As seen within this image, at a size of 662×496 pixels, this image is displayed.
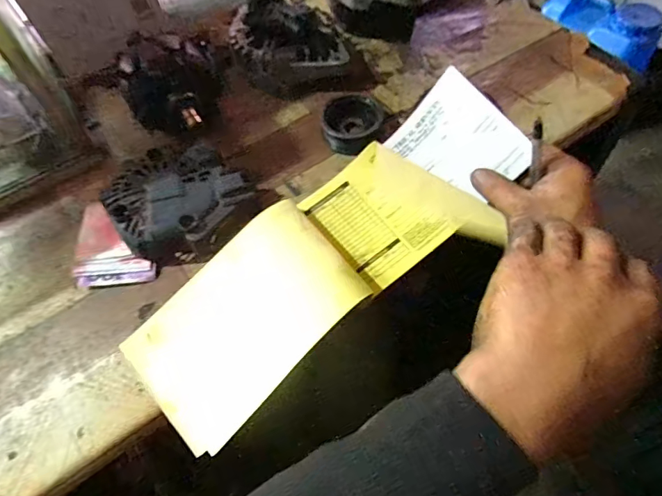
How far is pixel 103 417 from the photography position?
0.346 m

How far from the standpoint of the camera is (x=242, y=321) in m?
0.357

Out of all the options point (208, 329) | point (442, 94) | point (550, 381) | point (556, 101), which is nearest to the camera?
point (550, 381)

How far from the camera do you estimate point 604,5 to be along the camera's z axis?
1.232 metres

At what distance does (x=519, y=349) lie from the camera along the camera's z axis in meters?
0.224

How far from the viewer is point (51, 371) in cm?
36.3

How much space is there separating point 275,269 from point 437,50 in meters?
0.343

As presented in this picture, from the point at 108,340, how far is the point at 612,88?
55.9 centimetres

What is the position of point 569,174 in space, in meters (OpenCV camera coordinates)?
(0.190, -0.059, 0.349)

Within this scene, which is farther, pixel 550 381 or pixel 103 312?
pixel 103 312

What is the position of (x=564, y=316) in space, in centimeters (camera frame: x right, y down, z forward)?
(12.1, 3.5, 22.7)

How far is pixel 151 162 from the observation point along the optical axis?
1.363 ft

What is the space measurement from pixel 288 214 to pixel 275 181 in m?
0.077

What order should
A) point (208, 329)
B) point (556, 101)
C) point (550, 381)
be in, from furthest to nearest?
point (556, 101) > point (208, 329) > point (550, 381)

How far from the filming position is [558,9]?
1.298 m

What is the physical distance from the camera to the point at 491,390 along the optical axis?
21.7cm

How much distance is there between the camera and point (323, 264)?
35.4 cm

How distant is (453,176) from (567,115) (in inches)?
6.48

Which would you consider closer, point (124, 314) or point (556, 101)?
point (124, 314)

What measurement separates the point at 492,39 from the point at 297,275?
1.303 ft

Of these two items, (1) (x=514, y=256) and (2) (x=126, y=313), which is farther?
(2) (x=126, y=313)

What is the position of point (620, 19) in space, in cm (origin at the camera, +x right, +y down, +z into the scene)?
(77.9, -61.6, 117.5)

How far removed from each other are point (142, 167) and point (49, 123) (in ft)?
0.504
